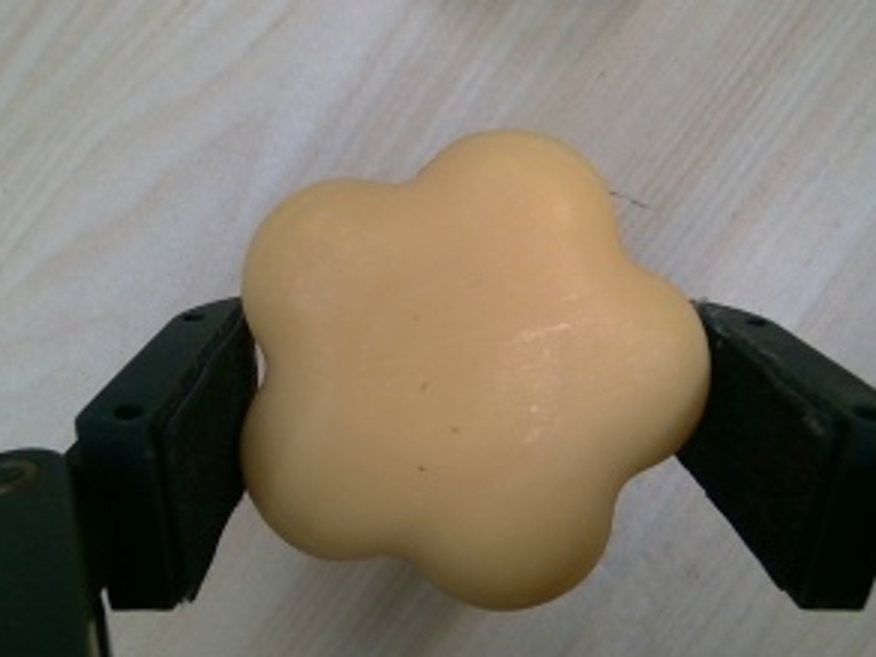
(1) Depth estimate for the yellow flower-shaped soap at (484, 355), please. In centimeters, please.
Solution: 8.1 cm
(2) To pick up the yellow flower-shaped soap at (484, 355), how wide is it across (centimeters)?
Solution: 5.8 cm
